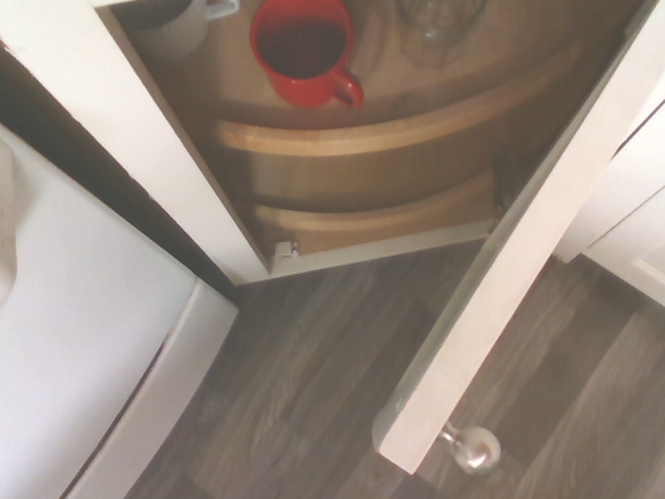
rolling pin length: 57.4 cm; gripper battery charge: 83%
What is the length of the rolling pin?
It is 57.4 cm.
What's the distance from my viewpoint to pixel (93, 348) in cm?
71.7 cm
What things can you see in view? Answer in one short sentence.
I can see an open cabinet with a door and a round knob, curved wooden shelves, a red mug, a white mug, a clear glass, a white appliance and a wood-look floor.
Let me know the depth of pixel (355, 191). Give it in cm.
108.0 cm
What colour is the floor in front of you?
The floor is grey-brown with a wood-like grain.
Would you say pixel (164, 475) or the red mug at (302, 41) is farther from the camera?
pixel (164, 475)
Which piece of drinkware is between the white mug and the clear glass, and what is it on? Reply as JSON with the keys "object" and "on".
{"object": "red mug", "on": "wooden shelf"}
